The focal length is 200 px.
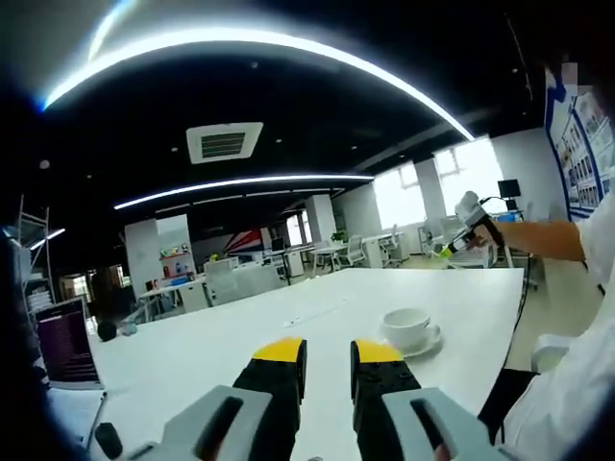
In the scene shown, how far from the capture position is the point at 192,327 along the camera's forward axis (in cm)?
71.0

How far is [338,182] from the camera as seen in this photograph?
592.1cm

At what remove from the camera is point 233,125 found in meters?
1.828

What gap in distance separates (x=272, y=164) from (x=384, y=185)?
3548 millimetres

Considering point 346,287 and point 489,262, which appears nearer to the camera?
point 346,287

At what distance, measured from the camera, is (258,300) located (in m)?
1.042

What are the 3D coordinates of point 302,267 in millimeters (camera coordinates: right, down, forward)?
(-603, 580, 6146)

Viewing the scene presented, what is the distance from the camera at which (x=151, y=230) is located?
388.2cm

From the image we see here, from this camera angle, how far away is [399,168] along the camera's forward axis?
5120 millimetres

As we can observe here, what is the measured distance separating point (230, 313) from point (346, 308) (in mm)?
561

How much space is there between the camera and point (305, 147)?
10.705ft

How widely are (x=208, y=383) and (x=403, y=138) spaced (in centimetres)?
444.7

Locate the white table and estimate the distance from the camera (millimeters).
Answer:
[240,355], 461 millimeters

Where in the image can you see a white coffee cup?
[407,326]

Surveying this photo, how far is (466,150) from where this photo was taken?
3174 millimetres

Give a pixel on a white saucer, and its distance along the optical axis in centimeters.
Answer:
(427, 344), 33.2 centimeters

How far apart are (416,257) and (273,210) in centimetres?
427.8

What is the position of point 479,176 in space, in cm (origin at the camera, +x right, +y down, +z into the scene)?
(331.5, -152.7, 312.8)

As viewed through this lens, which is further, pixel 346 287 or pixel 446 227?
pixel 446 227

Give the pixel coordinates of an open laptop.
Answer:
(64, 346)

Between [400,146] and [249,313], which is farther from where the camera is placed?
[400,146]
